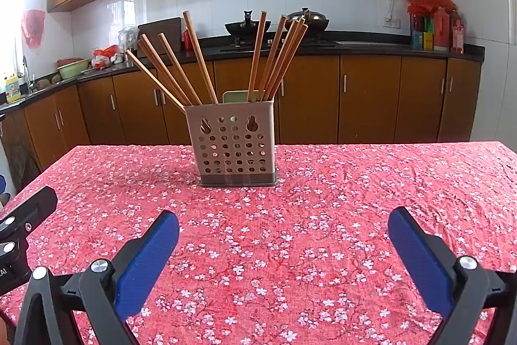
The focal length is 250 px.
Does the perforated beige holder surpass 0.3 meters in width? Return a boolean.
False
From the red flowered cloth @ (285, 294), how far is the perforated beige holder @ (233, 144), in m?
0.225 meters.
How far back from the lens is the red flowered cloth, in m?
0.220 meters.
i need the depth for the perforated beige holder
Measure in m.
0.372 meters.
